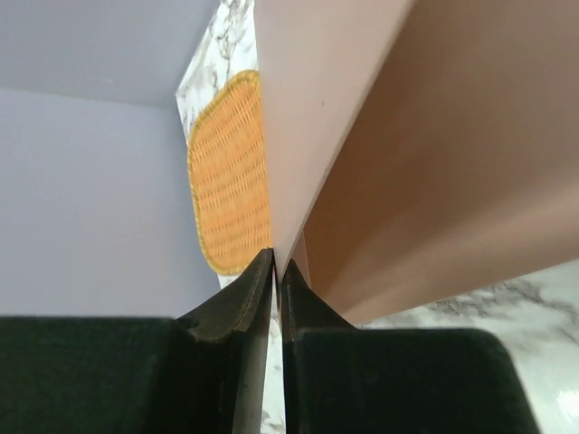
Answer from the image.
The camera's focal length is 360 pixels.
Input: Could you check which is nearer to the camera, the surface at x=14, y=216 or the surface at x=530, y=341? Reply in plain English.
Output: Closer: the surface at x=530, y=341
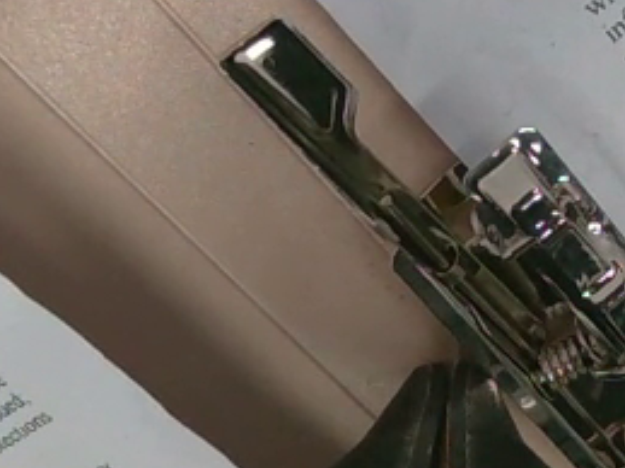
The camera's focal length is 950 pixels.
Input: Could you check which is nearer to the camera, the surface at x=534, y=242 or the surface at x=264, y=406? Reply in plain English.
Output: Closer: the surface at x=534, y=242
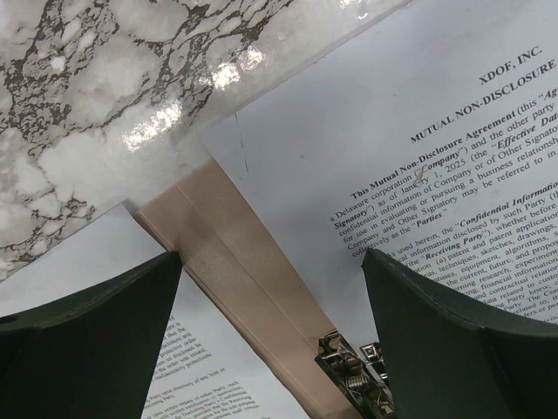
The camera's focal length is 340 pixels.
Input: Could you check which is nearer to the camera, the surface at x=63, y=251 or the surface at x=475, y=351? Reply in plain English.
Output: Closer: the surface at x=475, y=351
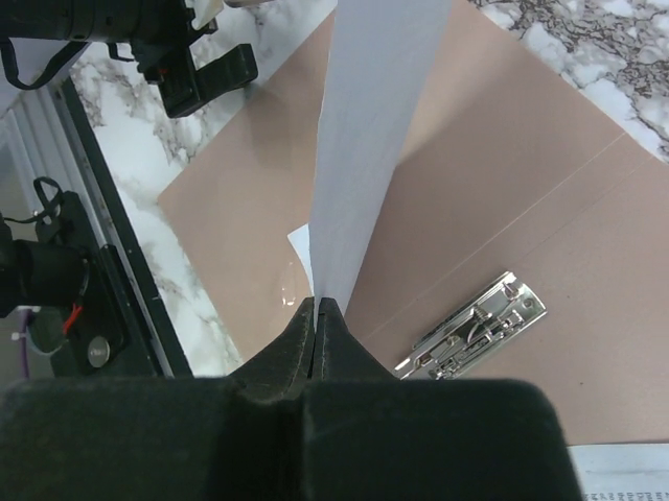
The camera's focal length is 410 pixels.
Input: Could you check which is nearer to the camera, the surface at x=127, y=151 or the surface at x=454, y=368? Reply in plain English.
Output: Closer: the surface at x=454, y=368
